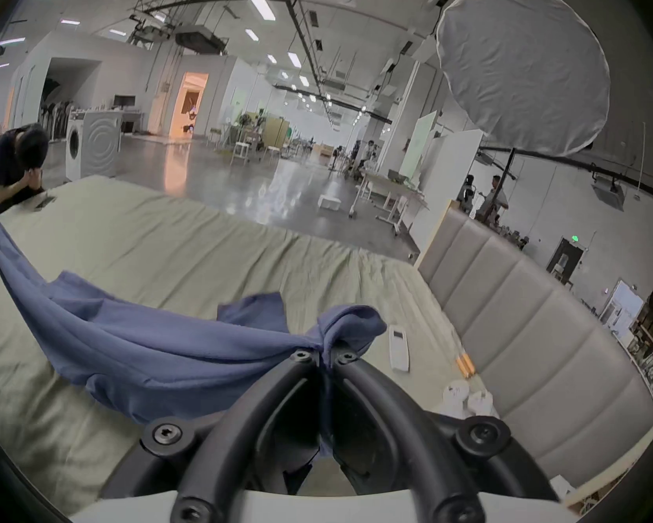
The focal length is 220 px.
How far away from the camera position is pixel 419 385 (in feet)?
1.454

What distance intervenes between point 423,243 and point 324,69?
6868mm

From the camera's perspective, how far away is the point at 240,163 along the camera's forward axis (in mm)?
4323

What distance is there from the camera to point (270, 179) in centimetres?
382.8

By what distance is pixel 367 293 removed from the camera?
712mm

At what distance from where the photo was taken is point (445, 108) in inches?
190.46

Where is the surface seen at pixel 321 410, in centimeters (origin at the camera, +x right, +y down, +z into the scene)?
(-0.3, 6.8, 8.8)

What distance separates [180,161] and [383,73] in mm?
6296

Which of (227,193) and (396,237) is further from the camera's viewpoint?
(396,237)

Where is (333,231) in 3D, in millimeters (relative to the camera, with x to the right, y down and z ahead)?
(86, -344, 2537)

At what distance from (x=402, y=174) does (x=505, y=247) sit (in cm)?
366.8

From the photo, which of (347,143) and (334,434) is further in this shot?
(347,143)

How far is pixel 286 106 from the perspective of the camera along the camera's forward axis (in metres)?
5.859

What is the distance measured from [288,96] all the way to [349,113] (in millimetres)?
2045

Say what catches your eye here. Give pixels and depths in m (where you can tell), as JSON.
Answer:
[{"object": "white remote", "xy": [397, 348], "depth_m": 0.523}, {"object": "shirt", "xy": [162, 350]}, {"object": "padded grey headboard", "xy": [520, 326]}]

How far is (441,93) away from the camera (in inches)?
167.50

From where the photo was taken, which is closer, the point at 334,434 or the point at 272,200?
the point at 334,434

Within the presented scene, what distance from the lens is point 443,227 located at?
908mm
